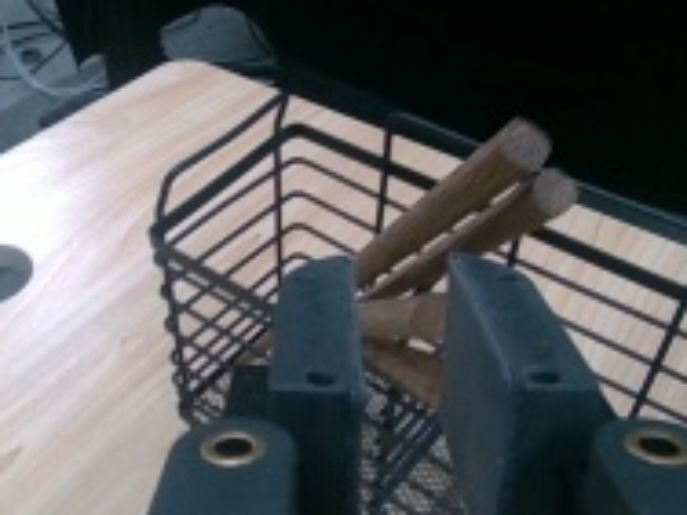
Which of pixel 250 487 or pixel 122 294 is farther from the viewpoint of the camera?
pixel 122 294

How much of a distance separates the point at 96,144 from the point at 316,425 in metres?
0.47

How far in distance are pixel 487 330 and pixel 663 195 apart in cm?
136.6

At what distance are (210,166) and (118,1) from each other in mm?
1069

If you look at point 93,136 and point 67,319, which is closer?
point 67,319

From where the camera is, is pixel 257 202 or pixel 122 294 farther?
pixel 257 202

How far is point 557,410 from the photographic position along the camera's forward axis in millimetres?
76

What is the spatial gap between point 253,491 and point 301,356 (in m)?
0.02

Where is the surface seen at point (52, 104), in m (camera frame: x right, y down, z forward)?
(-0.611, -0.321, 1.654)

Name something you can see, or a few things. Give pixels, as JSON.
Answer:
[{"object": "wooden chopsticks", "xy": [469, 224]}]

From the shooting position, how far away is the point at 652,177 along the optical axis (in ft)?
4.38

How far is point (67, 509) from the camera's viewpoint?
0.32 meters

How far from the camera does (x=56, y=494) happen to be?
32.1cm

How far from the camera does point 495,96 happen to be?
1.41 meters

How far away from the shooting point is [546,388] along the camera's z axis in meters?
0.08

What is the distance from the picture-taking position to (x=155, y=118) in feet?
1.76

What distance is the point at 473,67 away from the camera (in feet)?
4.57

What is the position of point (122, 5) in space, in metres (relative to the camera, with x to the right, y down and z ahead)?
(-0.403, -0.457, 1.439)
